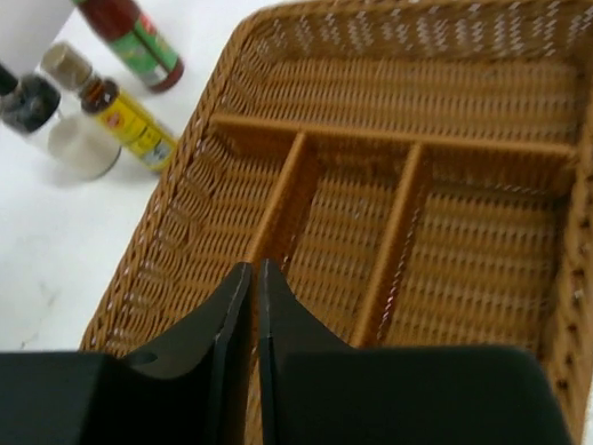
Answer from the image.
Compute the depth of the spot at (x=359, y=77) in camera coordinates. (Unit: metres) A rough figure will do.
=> 0.39 m from the camera.
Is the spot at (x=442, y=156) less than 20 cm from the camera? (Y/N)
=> N
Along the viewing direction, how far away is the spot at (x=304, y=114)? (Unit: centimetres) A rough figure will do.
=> Maybe 40 cm.
